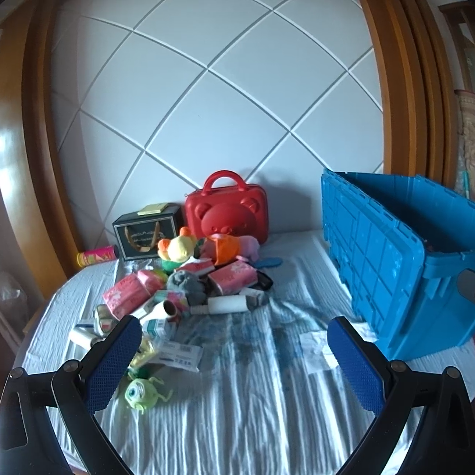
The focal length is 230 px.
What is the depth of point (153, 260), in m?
0.866
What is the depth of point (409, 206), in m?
0.657
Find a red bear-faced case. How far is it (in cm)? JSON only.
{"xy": [236, 210], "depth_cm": 77.1}
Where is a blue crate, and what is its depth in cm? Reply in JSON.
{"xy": [381, 221], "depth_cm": 30.5}
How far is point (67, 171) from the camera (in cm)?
81.0
